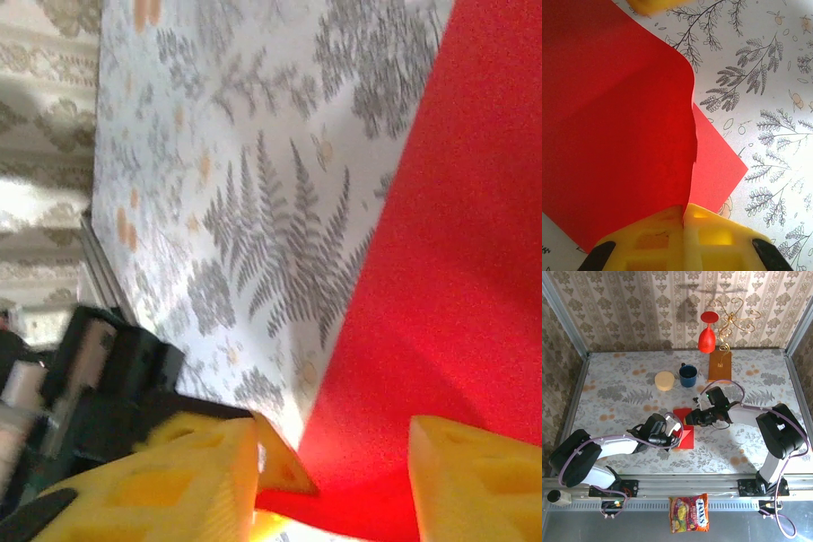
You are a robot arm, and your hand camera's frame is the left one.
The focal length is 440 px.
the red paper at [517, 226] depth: 12.1 cm
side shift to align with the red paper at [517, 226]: 5.1 cm to the right
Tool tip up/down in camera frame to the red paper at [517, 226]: Up
